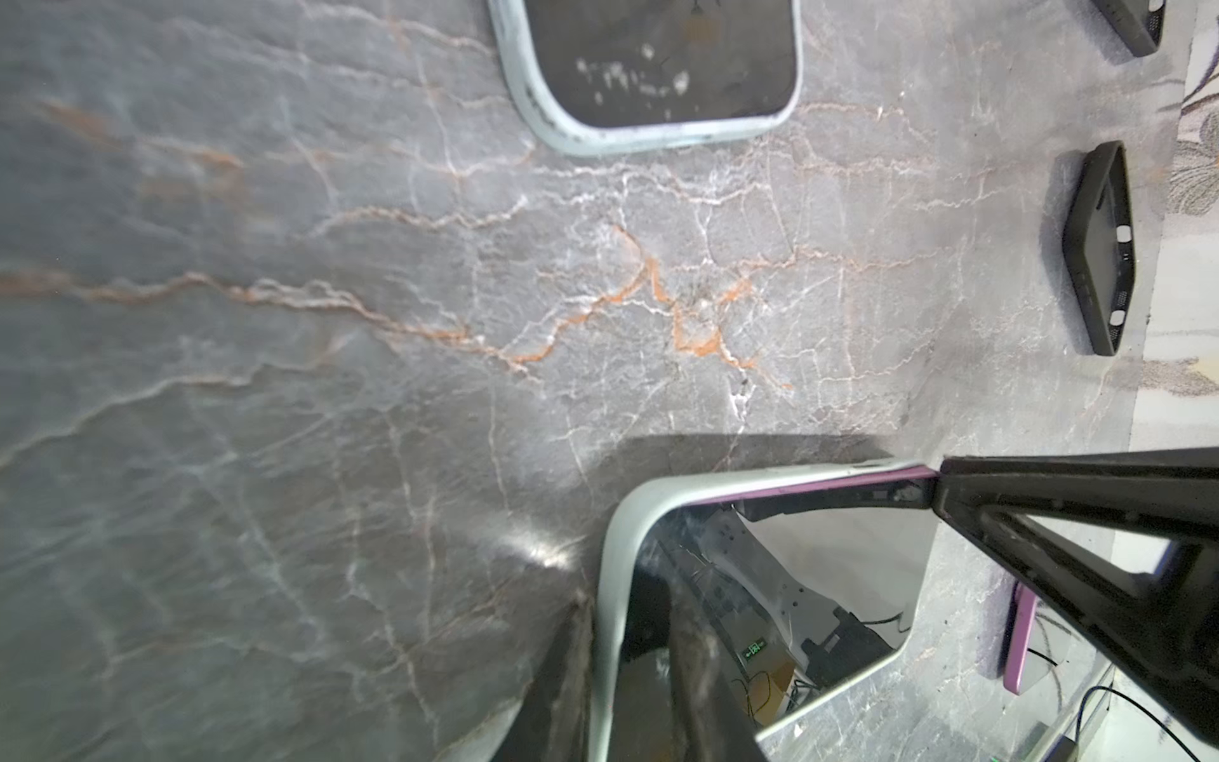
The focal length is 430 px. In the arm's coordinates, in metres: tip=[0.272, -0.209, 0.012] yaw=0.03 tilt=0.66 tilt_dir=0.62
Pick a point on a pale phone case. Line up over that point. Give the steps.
Pale phone case: pixel (616, 528)
Where the gripper would land: (616, 617)
Gap right in the image ≈ 0.003 m
Gap up in the image ≈ 0.018 m
Image right, in the arm's axes = (cos(yaw), sin(yaw)) = (cos(0.03), sin(0.03)) = (1.000, 0.030)
Image up, in the arm's axes = (-sin(yaw), cos(yaw)) = (-0.030, 1.000)
Move = gap right * image right + gap up * image up = 0.003 * (1.000, 0.030) + 0.018 * (-0.030, 1.000) = (0.002, 0.018) m
Goal = tip + move = (0.272, -0.209) + (0.002, 0.018) = (0.274, -0.191) m
Distance to move = sqrt(0.002^2 + 0.018^2) = 0.018 m
Already lined up (within 0.02 m)? 0.018 < 0.02, so yes
